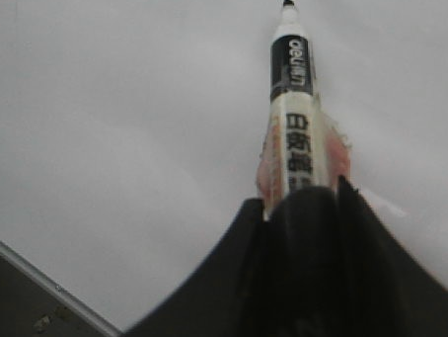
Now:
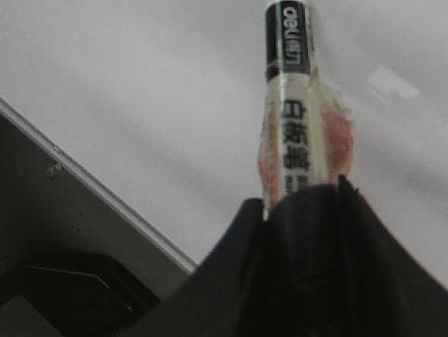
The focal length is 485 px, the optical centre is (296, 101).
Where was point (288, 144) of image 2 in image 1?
moved
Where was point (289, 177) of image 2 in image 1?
moved
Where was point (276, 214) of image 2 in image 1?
on the gripper
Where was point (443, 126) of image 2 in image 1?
hidden
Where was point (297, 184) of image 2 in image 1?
moved
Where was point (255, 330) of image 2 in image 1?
on the gripper
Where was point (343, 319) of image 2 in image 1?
on the gripper
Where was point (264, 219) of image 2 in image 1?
on the gripper
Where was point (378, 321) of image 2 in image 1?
on the gripper
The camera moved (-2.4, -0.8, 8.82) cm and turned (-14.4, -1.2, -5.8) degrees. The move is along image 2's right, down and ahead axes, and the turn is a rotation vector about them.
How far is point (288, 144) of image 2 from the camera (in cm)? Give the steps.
Same point in image 1: it moved, so can't triangulate
Estimated depth ≈ 12.2 cm
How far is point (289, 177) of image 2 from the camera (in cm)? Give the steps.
Same point in image 1: it moved, so can't triangulate
Estimated depth ≈ 11.7 cm
